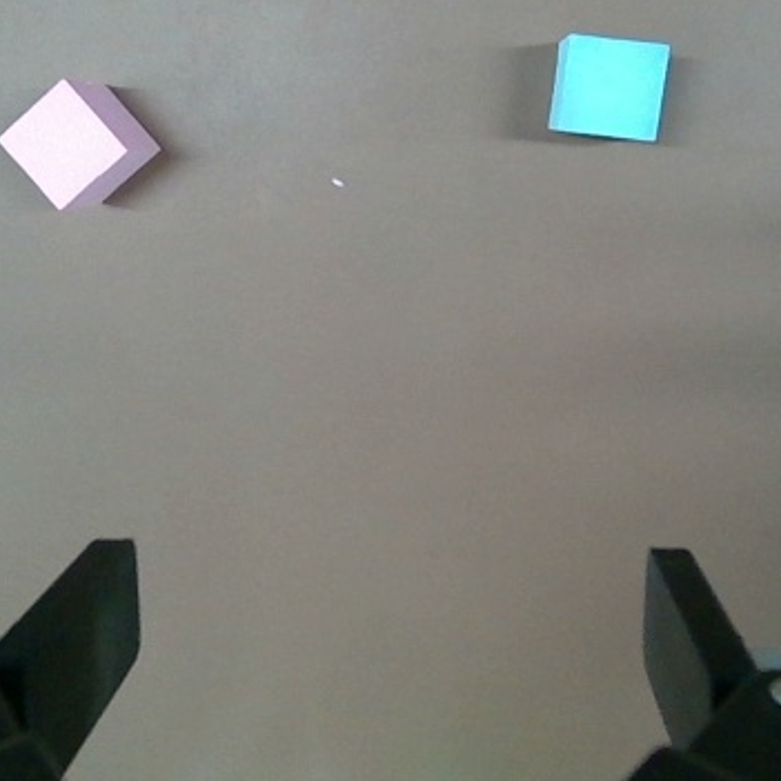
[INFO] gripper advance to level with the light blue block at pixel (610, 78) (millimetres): 377
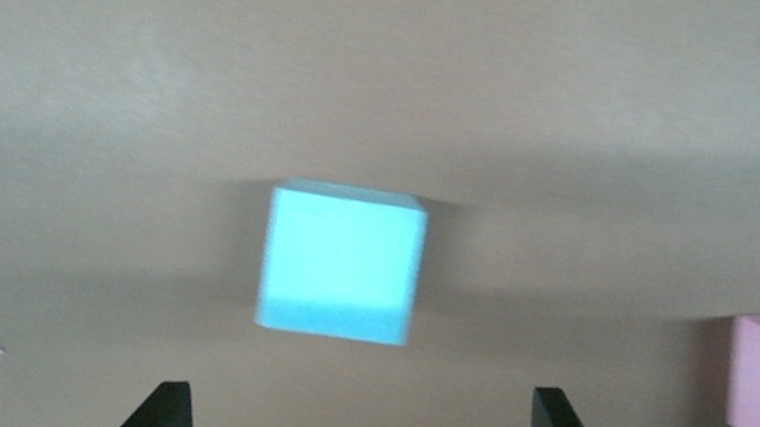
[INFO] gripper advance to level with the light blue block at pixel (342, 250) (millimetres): 78
